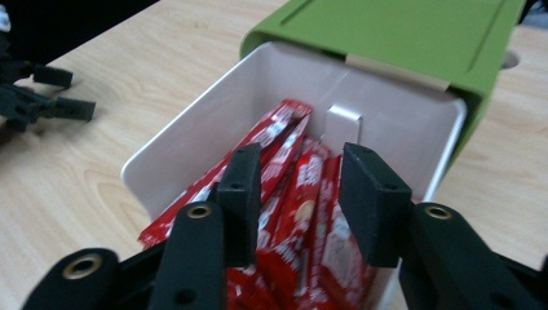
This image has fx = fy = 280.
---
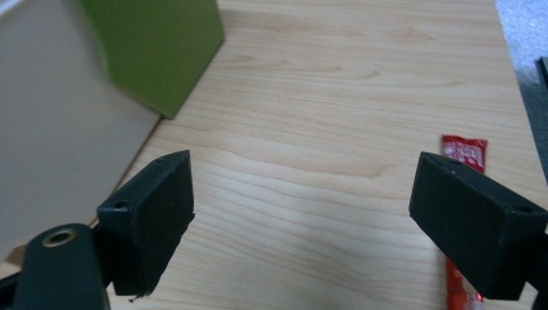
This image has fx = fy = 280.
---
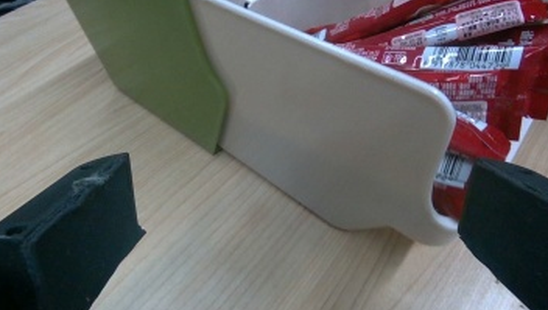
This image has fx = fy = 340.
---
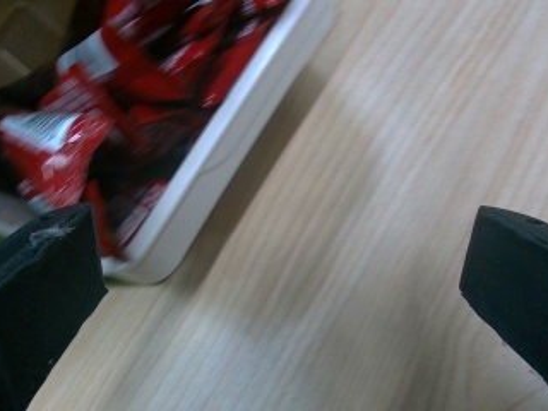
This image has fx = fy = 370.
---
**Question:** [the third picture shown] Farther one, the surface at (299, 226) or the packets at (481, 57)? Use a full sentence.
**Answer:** Measured from the camera, the farther of the surface at (299, 226) and the packets at (481, 57) is the surface at (299, 226).

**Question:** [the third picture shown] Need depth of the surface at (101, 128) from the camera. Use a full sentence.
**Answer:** The distance between the camera and the surface at (101, 128) comes out to 25.0 cm.

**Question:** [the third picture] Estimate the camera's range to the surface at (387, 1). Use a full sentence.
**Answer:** The z-distance from the camera to the surface at (387, 1) is 22.4 cm.

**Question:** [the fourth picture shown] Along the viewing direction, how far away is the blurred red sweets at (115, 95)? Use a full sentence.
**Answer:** Relative to the camera, the blurred red sweets at (115, 95) sit at a depth of 12.7 cm.

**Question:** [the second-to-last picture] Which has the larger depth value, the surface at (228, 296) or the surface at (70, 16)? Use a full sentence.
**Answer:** Of the surface at (228, 296) and the surface at (70, 16), the more remote from the camera is the surface at (70, 16).

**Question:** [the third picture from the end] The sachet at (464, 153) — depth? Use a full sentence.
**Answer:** The z-distance from the camera to the sachet at (464, 153) is 18.1 cm.

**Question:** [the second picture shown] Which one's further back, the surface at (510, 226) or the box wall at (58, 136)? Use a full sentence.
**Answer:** Ranking the surface at (510, 226) and the box wall at (58, 136) by depth, the farther comes out as the box wall at (58, 136).

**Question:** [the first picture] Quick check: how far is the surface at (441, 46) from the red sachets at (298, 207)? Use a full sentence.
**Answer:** The surface at (441, 46) and the red sachets at (298, 207) sit about 12.3 cm from each other.

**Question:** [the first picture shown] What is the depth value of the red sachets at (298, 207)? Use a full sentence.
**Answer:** The red sachets at (298, 207) sit 16.0 cm from the camera.

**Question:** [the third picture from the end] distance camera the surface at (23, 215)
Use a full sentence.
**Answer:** Relative to the camera, the surface at (23, 215) sits at a depth of 14.0 cm.

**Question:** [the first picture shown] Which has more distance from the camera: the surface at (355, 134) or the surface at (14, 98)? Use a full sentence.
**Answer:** Measured from the camera, the farther of the surface at (14, 98) and the surface at (355, 134) is the surface at (14, 98).

